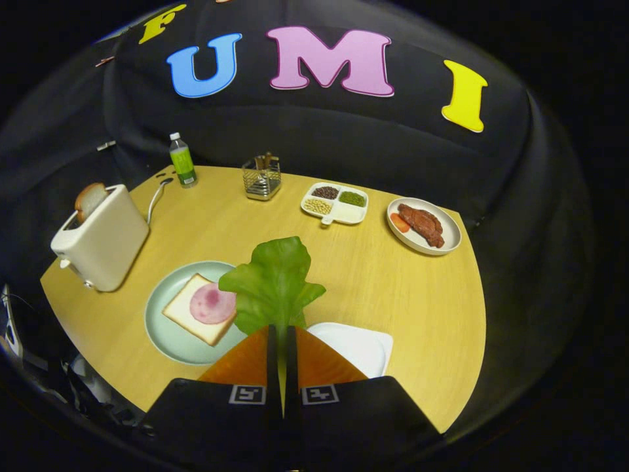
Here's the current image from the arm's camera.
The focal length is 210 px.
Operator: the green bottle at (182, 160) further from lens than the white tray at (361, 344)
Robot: yes
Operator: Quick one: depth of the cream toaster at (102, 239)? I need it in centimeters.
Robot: around 24.5 cm
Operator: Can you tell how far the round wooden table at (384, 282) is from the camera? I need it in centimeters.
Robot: around 35.9 cm
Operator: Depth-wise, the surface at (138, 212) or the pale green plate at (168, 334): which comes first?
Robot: the pale green plate at (168, 334)
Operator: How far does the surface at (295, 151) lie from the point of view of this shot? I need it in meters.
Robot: around 0.622 m
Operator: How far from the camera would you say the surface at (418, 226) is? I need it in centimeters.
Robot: around 43.8 cm
